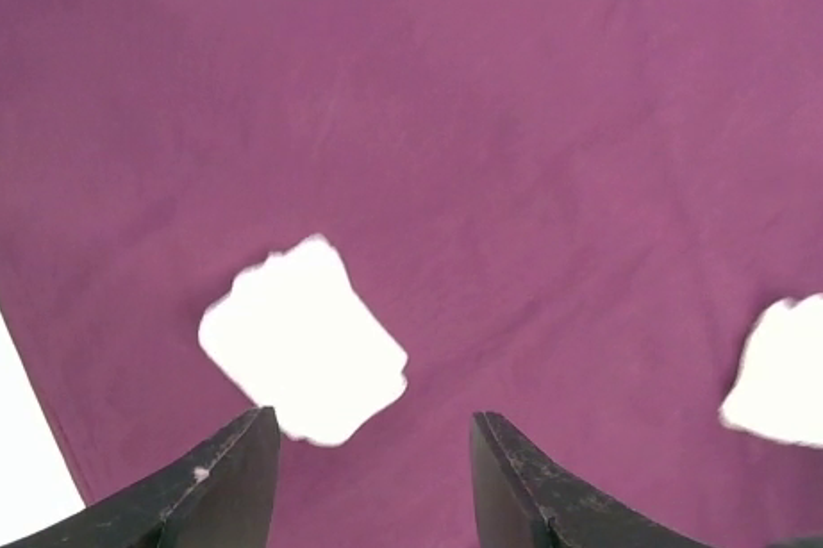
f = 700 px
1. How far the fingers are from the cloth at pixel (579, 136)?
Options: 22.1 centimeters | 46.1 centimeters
22.1 centimeters
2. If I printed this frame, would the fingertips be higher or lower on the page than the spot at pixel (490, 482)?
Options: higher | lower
higher
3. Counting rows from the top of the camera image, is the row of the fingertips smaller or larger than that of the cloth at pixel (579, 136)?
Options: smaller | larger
larger
